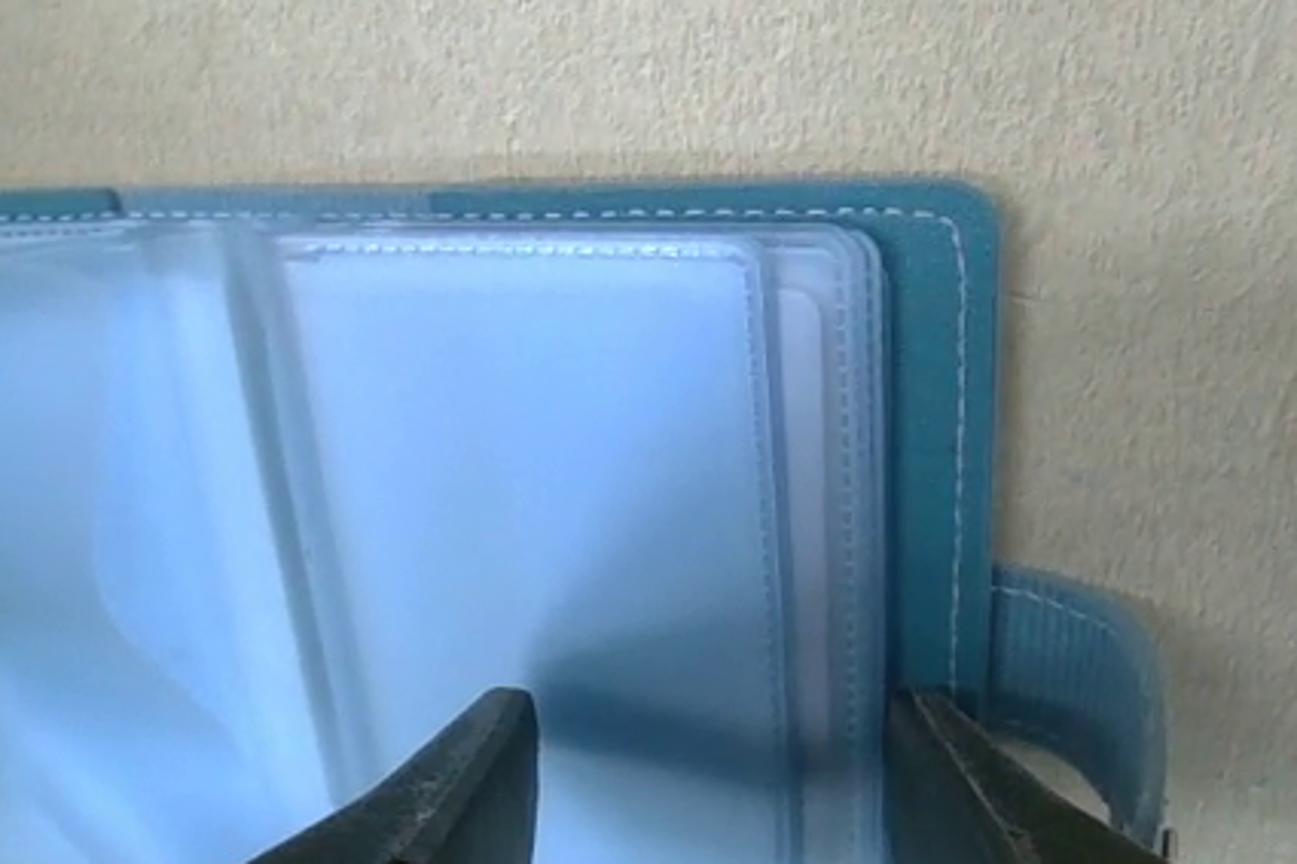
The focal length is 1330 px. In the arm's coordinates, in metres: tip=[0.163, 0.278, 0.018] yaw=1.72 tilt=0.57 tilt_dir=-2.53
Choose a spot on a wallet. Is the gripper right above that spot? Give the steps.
Wallet: at (306, 456)
Going straight down, the gripper lands at: (730, 686)
Gap right in the picture ≈ -0.051 m
Gap up in the picture ≈ 0.026 m
Picture right, in the arm's axes = (cos(yaw), sin(yaw)) = (cos(1.72), sin(1.72)) = (-0.149, 0.989)
Picture up, in the arm's axes = (-sin(yaw), cos(yaw)) = (-0.989, -0.149)
Move = gap right × picture right + gap up × picture up = -0.051 × (-0.149, 0.989) + 0.026 × (-0.989, -0.149) = (-0.018, -0.054) m
Target = tip + move = (0.163, 0.278) + (-0.018, -0.054) = (0.145, 0.224) m
Distance to move = √((-0.018)² + (-0.054)²) = 0.057 m
Lined up (within 0.02 m)? 0.057 ≥ 0.02, so no
